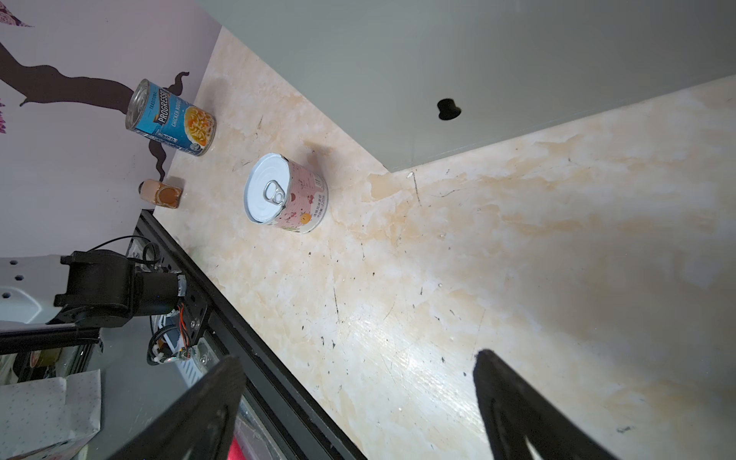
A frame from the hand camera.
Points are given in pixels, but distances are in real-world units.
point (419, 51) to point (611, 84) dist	12.5 cm
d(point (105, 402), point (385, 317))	66.2 cm
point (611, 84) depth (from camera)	15.6 cm
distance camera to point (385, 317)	24.0 cm
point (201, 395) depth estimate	7.2 cm
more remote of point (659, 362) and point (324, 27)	point (659, 362)
